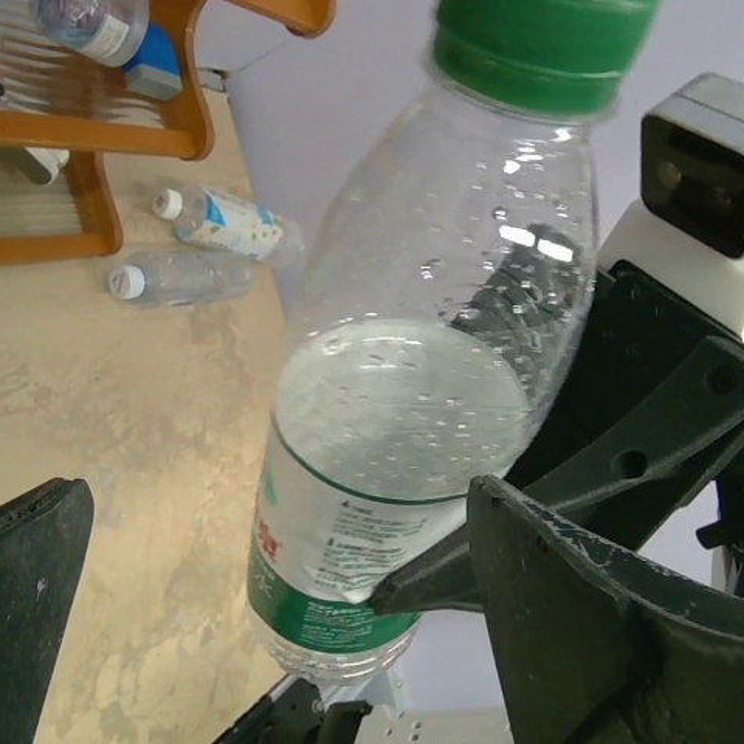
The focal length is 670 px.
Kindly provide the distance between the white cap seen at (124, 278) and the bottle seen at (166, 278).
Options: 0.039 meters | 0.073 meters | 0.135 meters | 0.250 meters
0.039 meters
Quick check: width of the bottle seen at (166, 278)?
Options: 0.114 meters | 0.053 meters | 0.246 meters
0.053 meters
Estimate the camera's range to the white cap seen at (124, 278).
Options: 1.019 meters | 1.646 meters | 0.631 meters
0.631 meters
